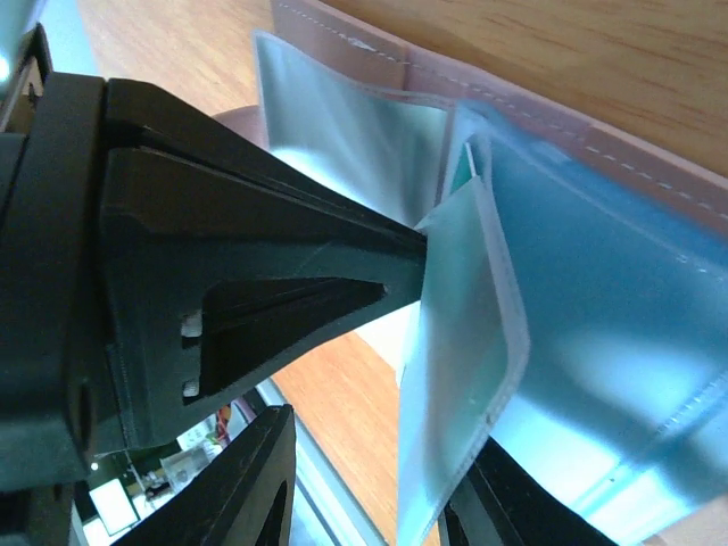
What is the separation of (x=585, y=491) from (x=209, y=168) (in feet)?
0.362

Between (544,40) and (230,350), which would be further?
(230,350)

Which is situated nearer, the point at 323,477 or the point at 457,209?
the point at 457,209

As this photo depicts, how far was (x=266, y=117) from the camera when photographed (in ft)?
0.543

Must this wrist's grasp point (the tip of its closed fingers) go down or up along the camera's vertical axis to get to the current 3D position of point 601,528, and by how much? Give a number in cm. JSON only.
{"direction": "down", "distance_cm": 2.8}

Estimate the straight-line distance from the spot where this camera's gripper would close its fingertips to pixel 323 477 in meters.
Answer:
0.247

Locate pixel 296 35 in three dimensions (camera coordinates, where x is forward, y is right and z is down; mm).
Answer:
(136, -20, -72)

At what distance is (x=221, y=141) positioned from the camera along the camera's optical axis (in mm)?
88

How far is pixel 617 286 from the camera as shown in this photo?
0.246ft

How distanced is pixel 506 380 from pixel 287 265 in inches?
1.71

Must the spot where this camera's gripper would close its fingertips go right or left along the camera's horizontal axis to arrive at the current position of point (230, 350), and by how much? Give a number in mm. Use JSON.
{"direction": "left", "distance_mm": 32}

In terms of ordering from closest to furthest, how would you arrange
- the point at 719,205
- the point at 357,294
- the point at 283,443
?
the point at 719,205, the point at 283,443, the point at 357,294

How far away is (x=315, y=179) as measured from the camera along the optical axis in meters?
0.154

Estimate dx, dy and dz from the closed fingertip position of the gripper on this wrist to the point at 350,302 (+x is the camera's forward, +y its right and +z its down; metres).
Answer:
(0.017, -0.003, -0.026)

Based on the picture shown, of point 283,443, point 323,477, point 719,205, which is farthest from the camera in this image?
point 323,477

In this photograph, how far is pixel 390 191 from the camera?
122 mm

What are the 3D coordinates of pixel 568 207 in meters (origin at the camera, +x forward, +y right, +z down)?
(0.077, 0.036, -0.011)

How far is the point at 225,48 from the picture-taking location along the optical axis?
181 mm

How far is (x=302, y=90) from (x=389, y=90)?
0.041m

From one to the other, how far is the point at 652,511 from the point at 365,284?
0.079m

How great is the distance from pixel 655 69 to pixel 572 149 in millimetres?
17

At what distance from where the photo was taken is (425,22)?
95 millimetres

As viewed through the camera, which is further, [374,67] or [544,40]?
[374,67]

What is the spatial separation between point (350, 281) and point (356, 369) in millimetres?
91

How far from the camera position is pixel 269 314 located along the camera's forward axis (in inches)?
4.44

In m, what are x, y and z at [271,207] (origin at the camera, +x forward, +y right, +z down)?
(0.081, -0.016, -0.011)

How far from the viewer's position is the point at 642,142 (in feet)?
0.229
